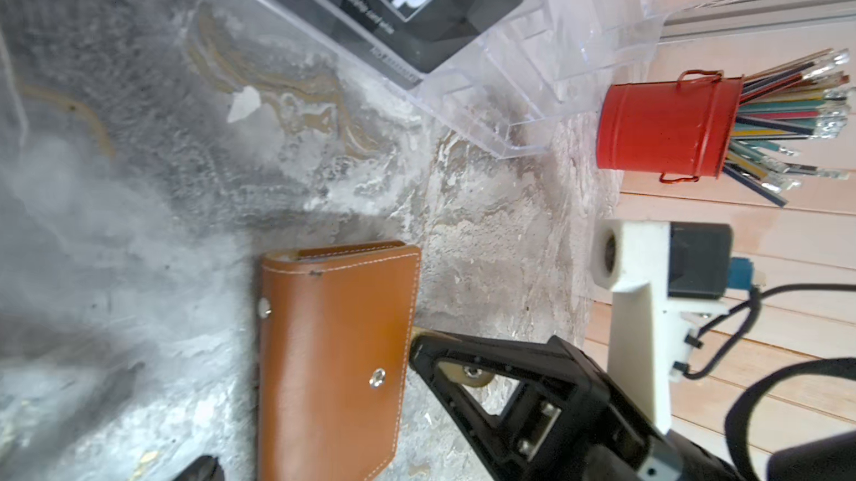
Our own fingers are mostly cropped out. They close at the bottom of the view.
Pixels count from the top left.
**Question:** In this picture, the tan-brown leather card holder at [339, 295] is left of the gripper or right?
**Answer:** left

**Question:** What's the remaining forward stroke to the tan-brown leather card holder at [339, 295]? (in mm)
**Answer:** 57 millimeters

